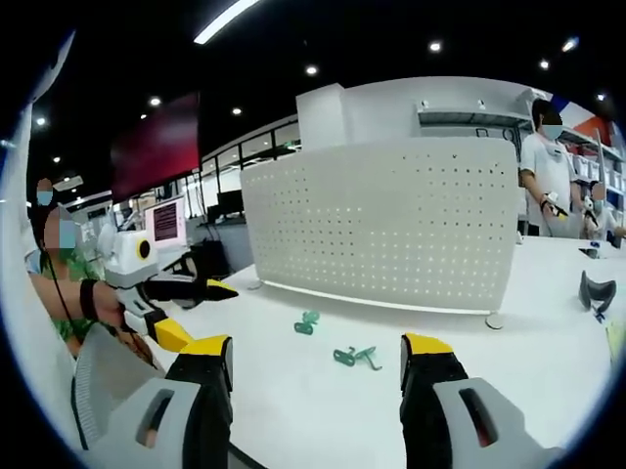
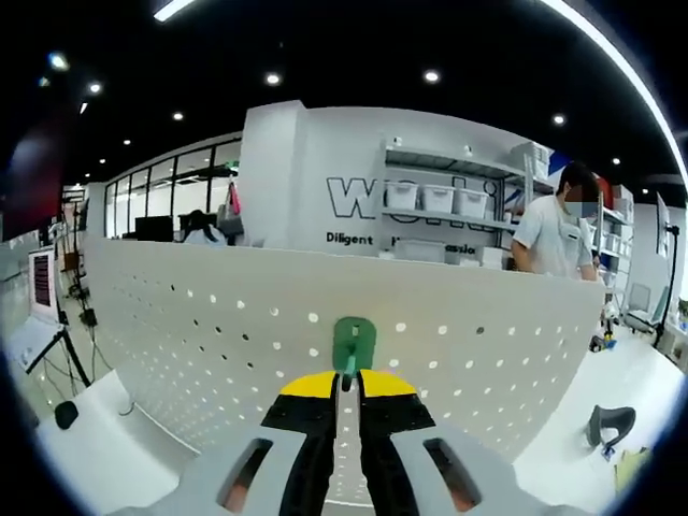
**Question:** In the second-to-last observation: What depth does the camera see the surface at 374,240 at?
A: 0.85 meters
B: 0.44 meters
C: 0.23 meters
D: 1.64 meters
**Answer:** B: 0.44 meters

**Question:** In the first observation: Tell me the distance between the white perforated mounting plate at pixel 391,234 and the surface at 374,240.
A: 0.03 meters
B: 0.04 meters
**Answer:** B: 0.04 meters

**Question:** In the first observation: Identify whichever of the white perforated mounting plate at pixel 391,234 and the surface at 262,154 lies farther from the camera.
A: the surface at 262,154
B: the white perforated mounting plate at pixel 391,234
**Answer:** A: the surface at 262,154

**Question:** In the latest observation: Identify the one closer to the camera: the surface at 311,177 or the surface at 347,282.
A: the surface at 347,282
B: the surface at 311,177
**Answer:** A: the surface at 347,282

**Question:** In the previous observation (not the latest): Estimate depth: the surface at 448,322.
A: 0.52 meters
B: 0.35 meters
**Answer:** B: 0.35 meters

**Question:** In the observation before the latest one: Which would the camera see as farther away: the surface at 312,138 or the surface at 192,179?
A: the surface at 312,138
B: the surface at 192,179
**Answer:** B: the surface at 192,179

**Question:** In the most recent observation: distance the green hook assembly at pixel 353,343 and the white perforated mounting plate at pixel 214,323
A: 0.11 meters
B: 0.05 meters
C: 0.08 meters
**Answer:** A: 0.11 meters

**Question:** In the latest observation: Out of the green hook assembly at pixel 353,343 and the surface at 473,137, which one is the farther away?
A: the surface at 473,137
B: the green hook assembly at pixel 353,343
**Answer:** A: the surface at 473,137

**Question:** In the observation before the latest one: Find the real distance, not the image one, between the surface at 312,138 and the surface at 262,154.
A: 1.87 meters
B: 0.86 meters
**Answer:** A: 1.87 meters

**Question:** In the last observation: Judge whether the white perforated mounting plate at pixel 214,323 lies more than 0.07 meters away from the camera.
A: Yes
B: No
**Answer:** A: Yes

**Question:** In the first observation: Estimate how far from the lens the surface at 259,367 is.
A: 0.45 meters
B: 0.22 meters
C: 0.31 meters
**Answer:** C: 0.31 meters

